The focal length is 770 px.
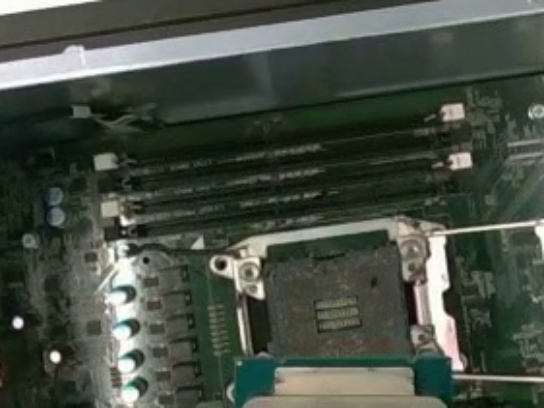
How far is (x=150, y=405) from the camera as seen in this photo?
0.336 metres

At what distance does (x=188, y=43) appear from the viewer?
0.190 meters

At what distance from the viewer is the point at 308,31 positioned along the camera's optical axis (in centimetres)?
18.8

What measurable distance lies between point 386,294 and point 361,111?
0.262 feet

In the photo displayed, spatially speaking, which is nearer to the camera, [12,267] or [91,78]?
[91,78]

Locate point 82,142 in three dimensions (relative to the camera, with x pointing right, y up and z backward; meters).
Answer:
(-0.084, 0.028, -0.342)

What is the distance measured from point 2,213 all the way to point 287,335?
5.35 inches

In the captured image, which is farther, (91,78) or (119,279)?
(119,279)

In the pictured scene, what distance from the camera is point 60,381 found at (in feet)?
1.111

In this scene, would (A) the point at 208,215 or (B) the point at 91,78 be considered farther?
(A) the point at 208,215

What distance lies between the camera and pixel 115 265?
339mm

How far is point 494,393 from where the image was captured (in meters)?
0.329

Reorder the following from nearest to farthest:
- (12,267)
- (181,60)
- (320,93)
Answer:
(181,60), (320,93), (12,267)

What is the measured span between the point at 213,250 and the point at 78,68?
6.13 inches

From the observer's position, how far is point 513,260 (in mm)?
330

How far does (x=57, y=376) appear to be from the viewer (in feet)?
1.112

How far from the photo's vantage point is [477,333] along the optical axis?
0.330m

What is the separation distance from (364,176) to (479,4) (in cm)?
15.1

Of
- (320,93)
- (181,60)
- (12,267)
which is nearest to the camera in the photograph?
(181,60)

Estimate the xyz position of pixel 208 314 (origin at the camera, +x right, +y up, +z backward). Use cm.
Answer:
(-2.7, -4.7, -33.6)

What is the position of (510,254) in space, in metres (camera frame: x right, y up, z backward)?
(0.103, -0.022, -0.330)

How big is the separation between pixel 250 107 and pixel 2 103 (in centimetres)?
11.1
